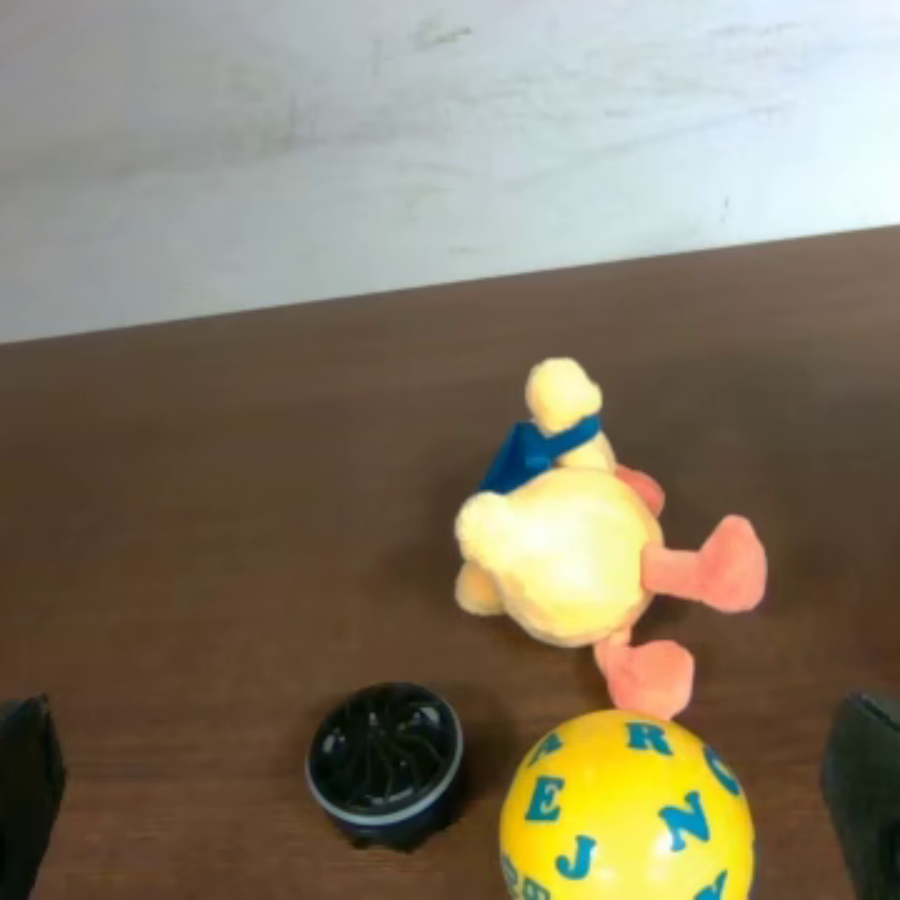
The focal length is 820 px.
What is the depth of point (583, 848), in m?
0.203
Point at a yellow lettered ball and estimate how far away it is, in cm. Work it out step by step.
Pixel: (626, 813)
Edge pixels: (503, 805), (748, 805)
Size in the image = 748 − 503 = 245 px
Physical size ≈ 6.6 cm
Distance = focal length × physical size ÷ size in the image = 820 × 6.6 ÷ 245 = 22.1 cm
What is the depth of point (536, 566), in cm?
28.6
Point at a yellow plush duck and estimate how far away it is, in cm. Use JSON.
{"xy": [571, 563], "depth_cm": 28.5}
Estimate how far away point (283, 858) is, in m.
0.262
